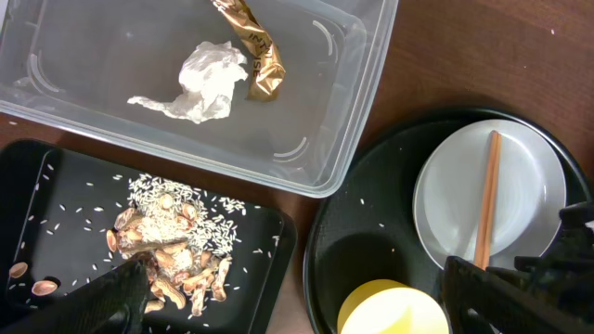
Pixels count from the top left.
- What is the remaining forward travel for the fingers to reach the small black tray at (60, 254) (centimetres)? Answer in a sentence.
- The forward offset of the small black tray at (60, 254) from the gripper's fingertips along the tool axis is 16 cm.
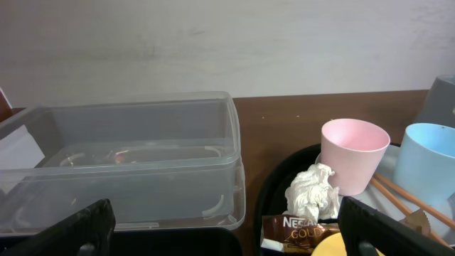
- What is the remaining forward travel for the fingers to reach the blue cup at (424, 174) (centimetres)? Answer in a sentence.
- The forward offset of the blue cup at (424, 174) from the gripper's fingertips along the tool axis is 15 cm.
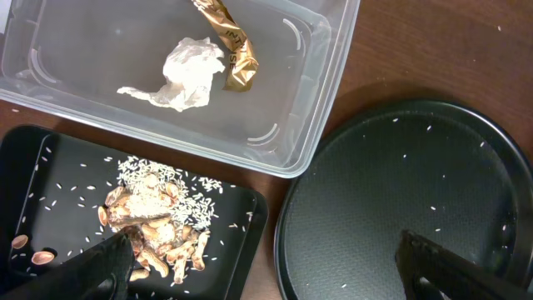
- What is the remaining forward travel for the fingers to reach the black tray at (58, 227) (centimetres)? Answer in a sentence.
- The forward offset of the black tray at (58, 227) from the gripper's fingertips along the tool axis is 17 cm.
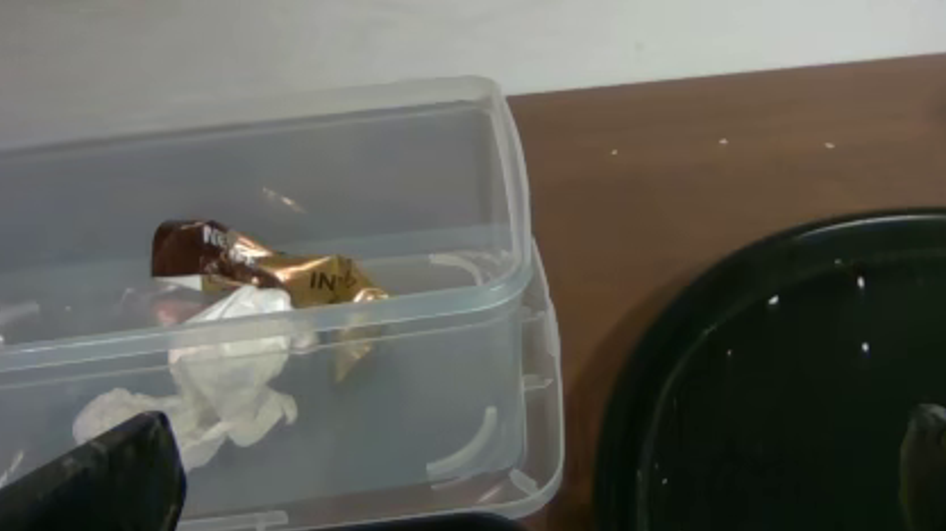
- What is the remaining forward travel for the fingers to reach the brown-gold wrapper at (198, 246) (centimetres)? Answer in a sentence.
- The forward offset of the brown-gold wrapper at (198, 246) from the gripper's fingertips along the tool axis is 26 cm.
